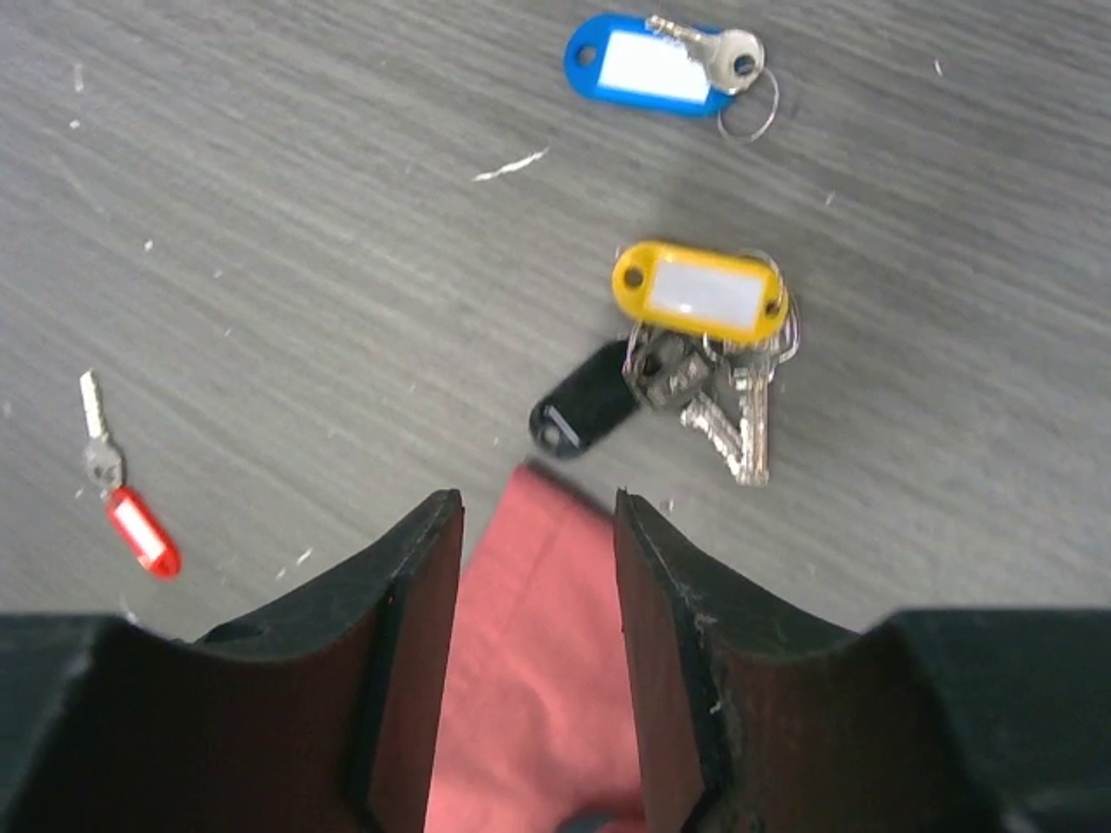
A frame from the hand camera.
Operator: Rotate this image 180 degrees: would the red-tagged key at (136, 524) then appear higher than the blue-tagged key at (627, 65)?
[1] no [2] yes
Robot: 2
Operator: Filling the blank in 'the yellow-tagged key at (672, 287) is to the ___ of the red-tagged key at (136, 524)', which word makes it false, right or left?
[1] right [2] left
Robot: 2
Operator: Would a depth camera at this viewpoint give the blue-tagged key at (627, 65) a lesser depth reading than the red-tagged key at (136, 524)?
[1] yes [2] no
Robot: 1
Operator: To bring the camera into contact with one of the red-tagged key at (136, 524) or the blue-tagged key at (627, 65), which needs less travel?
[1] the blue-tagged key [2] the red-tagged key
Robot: 1
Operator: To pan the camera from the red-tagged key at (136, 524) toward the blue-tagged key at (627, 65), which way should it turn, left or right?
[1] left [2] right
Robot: 2
